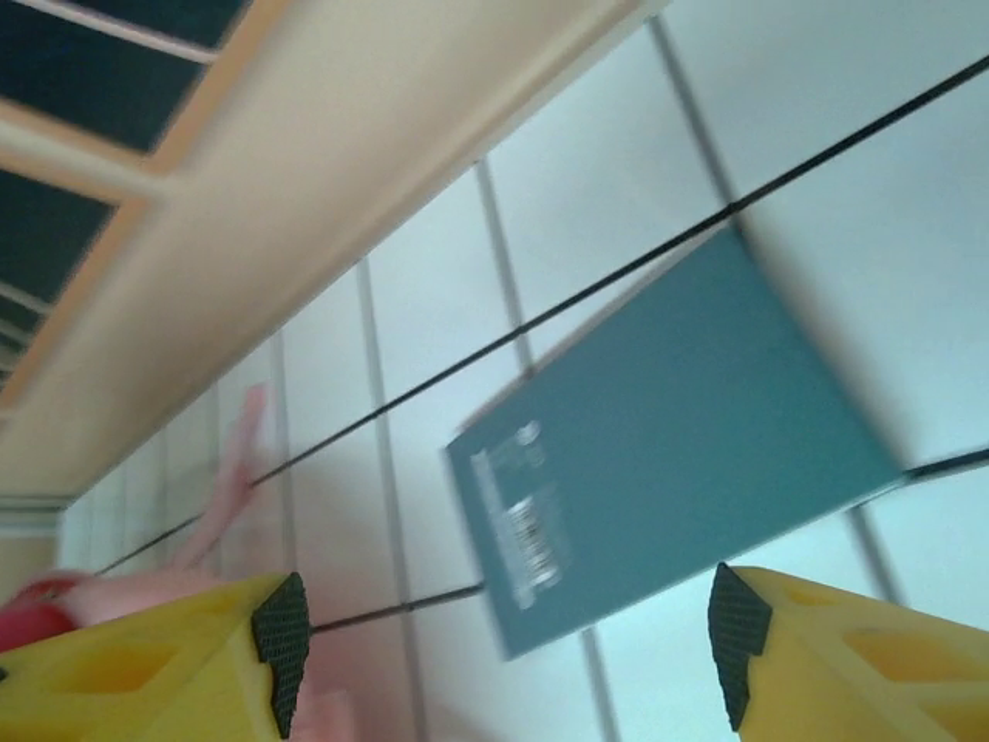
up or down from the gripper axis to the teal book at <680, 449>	down
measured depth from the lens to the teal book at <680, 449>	19.6cm
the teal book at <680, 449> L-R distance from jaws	right: 5.8cm
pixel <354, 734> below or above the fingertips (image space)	below
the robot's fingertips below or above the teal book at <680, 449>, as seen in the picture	below
